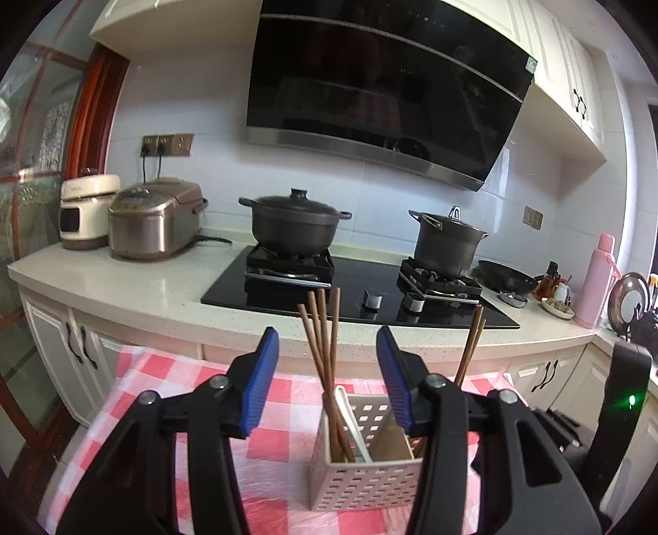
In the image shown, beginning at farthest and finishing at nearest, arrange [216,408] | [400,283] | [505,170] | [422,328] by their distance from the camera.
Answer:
[505,170] > [400,283] > [422,328] > [216,408]

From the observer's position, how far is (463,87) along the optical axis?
56.6 centimetres

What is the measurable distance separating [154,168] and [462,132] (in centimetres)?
118.2

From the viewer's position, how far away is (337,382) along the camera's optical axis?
436 millimetres

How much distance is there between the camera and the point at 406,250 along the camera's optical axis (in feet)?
3.340

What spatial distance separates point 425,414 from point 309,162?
3.030 feet

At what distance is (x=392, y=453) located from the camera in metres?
0.205

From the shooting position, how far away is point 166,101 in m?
0.713

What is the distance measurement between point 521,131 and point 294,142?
1.147 m

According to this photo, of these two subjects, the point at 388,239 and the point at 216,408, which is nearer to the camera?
the point at 216,408

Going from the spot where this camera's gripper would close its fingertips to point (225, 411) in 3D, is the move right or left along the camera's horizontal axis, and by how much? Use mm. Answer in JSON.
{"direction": "left", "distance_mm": 34}

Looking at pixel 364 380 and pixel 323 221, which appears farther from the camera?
pixel 323 221

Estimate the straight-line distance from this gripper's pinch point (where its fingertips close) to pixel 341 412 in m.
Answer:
0.126

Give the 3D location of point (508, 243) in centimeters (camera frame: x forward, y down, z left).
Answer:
(105.7, -13.8, -92.2)

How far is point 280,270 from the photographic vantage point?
23.87 inches

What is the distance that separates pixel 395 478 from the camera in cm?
16.6

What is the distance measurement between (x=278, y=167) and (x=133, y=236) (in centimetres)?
55.9

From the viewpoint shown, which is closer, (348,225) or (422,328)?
(422,328)

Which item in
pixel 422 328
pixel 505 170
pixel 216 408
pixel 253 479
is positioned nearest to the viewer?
pixel 216 408

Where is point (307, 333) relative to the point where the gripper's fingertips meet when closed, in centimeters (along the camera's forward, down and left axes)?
(6.9, 1.5, 1.6)

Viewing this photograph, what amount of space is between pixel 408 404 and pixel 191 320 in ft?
1.315

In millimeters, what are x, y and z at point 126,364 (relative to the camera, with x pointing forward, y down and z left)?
(350, 179, 389)

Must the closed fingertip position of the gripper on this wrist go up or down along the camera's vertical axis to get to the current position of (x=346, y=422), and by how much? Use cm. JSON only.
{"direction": "down", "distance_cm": 10.7}

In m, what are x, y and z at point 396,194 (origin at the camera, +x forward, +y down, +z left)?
(0.939, -0.300, -0.267)

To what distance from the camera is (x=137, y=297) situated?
39.9cm

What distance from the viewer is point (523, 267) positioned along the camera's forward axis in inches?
43.60

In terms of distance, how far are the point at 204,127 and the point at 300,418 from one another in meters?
0.993
